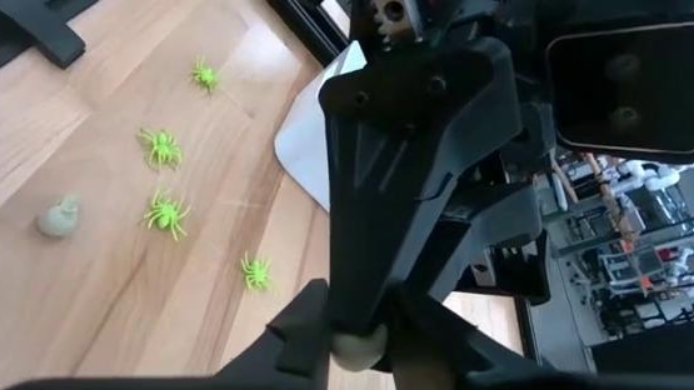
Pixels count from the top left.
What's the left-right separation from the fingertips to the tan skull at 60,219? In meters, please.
Left 0.137 m.

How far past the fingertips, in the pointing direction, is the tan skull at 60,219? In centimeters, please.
9.1 cm.

